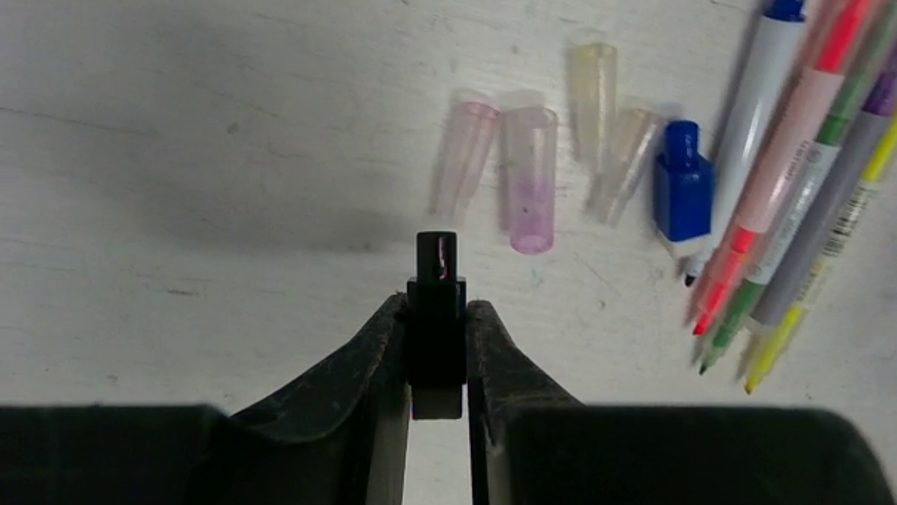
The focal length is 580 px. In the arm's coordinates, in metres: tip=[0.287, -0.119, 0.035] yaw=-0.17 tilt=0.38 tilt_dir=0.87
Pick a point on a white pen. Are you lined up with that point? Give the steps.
White pen: pixel (777, 34)
Where the gripper would land: (441, 312)
Offset right in the picture ≈ 0.087 m
Offset up in the picture ≈ 0.063 m
Picture right, in the arm's axes = (cos(yaw), sin(yaw)) = (cos(-0.17), sin(-0.17)) = (0.986, -0.169)
Picture up, in the arm's axes = (-sin(yaw), cos(yaw)) = (0.169, 0.986)
Move = offset right × picture right + offset up × picture up = 0.087 × (0.986, -0.169) + 0.063 × (0.169, 0.986) = (0.096, 0.047) m
New position = tip + move = (0.287, -0.119) + (0.096, 0.047) = (0.383, -0.072) m
Distance to move = √(0.096² + 0.047²) = 0.107 m
Lined up (within 0.02 m)? 0.107 ≥ 0.02, so no
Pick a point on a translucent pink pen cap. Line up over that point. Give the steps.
Translucent pink pen cap: pixel (530, 123)
Where the gripper would land: (441, 312)
Offset right in the picture ≈ 0.026 m
Offset up in the picture ≈ 0.043 m
Picture right, in the arm's axes = (cos(yaw), sin(yaw)) = (cos(-0.17), sin(-0.17)) = (0.986, -0.169)
Picture up, in the arm's axes = (-sin(yaw), cos(yaw)) = (0.169, 0.986)
Move = offset right × picture right + offset up × picture up = 0.026 × (0.986, -0.169) + 0.043 × (0.169, 0.986) = (0.033, 0.038) m
New position = tip + move = (0.287, -0.119) + (0.033, 0.038) = (0.320, -0.081) m
Distance to move = √(0.033² + 0.038²) = 0.050 m
Lined up to begin with (within 0.02 m)? 0.050 ≥ 0.02, so no
